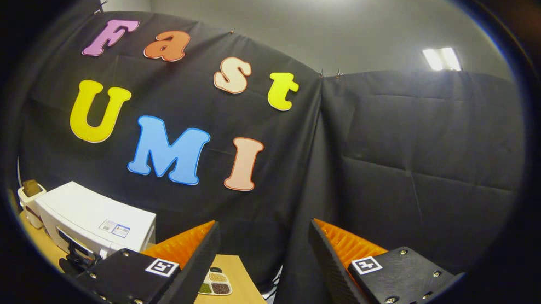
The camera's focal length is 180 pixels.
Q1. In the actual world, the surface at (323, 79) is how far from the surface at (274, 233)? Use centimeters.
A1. 119.0 centimeters.

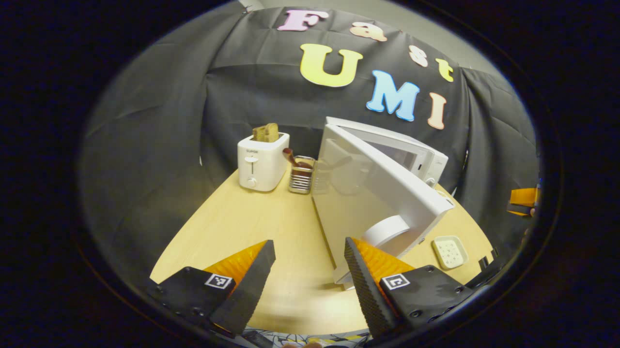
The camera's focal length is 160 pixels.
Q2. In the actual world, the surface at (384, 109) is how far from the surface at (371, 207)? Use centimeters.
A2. 87.9 centimeters.

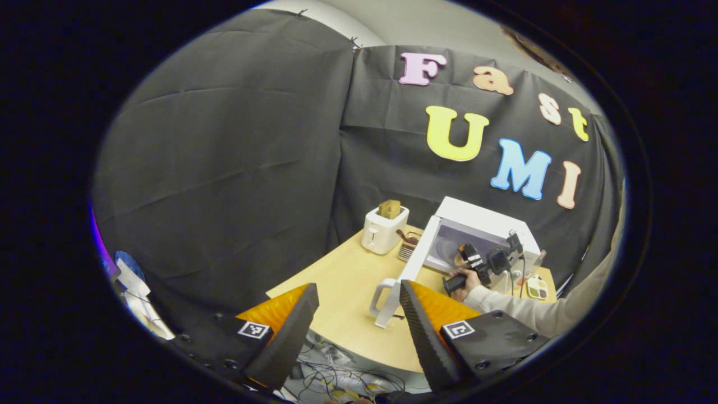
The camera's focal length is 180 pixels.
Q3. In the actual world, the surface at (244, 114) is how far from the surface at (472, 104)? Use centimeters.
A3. 113.0 centimeters.

